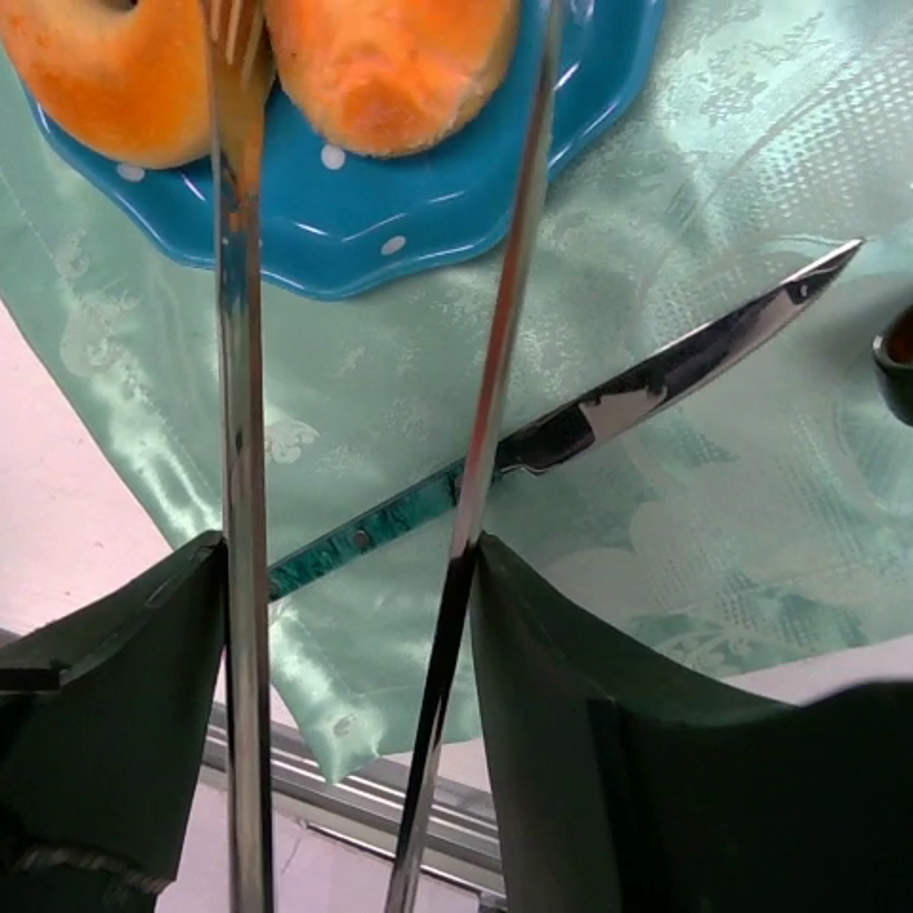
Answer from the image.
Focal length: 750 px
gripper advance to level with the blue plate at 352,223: 4.5 inches.
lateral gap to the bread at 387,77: 0.3 inches right.
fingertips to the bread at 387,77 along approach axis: 3.7 inches.
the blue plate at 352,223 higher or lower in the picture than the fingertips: Higher.
